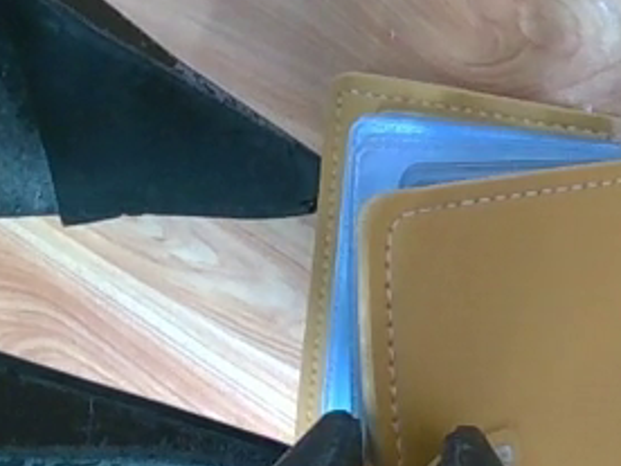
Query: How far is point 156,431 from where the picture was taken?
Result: 13.4 centimeters
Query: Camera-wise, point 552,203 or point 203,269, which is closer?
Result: point 552,203
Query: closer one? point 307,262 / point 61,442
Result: point 61,442
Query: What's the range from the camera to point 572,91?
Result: 18.8 centimeters
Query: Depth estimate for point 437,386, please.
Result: 13.7 centimeters
